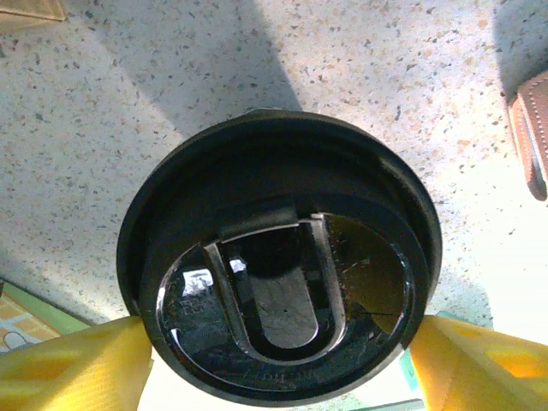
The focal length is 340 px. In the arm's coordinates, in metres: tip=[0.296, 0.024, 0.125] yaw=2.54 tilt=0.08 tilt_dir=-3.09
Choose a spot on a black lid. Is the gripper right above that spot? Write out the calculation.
Black lid: at (286, 241)
Where the gripper would land: (280, 333)
Error right in the picture ≈ 0.000 m
Error up in the picture ≈ 0.035 m
Picture right, in the arm's axes = (cos(yaw), sin(yaw)) = (cos(2.54), sin(2.54)) = (-0.824, 0.566)
Picture up, in the arm's axes = (-sin(yaw), cos(yaw)) = (-0.566, -0.824)
Move = error right × picture right + error up × picture up = 0.000 × (-0.824, 0.566) + 0.035 × (-0.566, -0.824) = (-0.020, -0.029) m
Goal = tip + move = (0.296, 0.024) + (-0.020, -0.029) = (0.276, -0.005) m
Distance to move = √((-0.020)² + (-0.029)²) = 0.035 m
Lined up (within 0.02 m)? 0.035 ≥ 0.02, so no
